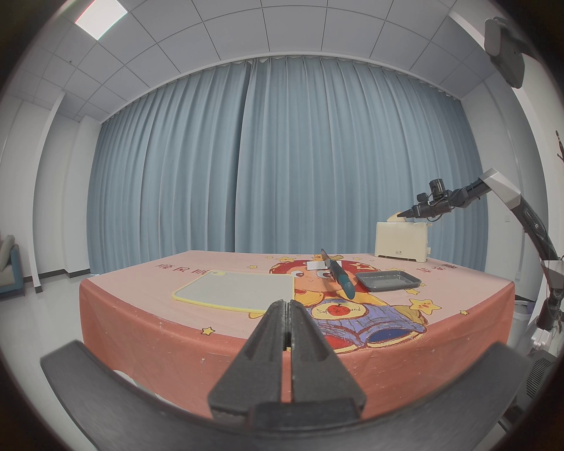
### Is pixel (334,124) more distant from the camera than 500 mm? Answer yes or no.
Yes.

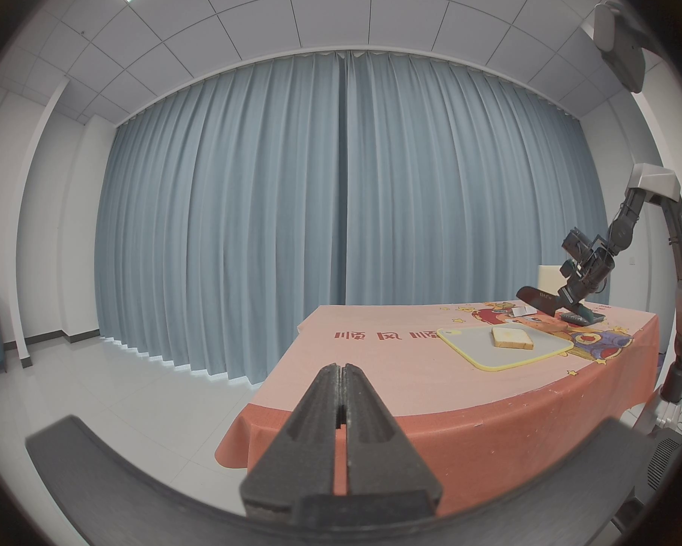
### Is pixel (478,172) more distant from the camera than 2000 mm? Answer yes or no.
No.

